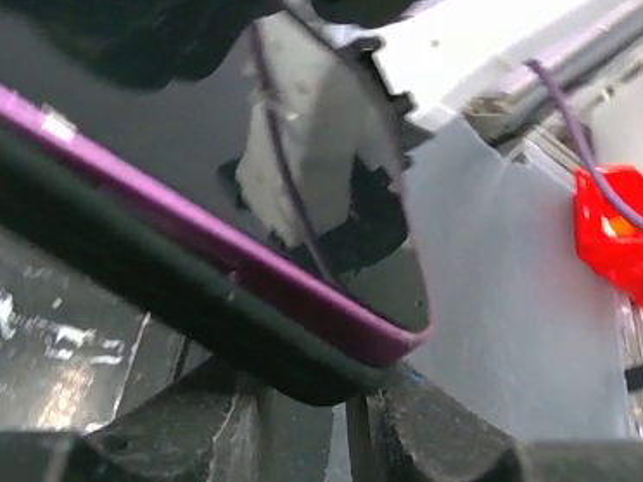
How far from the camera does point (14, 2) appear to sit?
0.065m

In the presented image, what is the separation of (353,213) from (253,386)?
28 millimetres

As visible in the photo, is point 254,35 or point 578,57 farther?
point 578,57

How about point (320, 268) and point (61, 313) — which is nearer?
point (320, 268)

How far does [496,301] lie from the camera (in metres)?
0.662

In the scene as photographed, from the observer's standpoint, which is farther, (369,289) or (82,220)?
(369,289)

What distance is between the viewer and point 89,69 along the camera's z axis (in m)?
0.068

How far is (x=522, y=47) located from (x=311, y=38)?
1.046 ft

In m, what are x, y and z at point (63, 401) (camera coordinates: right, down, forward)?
(-0.142, 0.088, 0.371)

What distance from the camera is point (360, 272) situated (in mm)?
88

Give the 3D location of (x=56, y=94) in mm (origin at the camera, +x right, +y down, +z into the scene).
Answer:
(-24, -14, 62)

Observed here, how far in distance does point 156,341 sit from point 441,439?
369 mm

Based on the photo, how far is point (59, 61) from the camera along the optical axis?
0.213ft

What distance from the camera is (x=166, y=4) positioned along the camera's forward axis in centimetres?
8.7

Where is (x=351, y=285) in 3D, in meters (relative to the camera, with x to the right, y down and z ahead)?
(0.004, 0.006, 0.084)

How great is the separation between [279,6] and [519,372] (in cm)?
58.0

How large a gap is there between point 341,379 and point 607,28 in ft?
2.306

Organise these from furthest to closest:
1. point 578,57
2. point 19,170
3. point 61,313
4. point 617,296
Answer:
point 617,296 → point 578,57 → point 61,313 → point 19,170

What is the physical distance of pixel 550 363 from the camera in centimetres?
67.3

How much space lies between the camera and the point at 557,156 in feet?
2.907

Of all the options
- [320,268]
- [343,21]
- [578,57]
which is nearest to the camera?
[320,268]

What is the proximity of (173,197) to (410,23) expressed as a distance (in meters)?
0.380

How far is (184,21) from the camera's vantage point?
88 mm
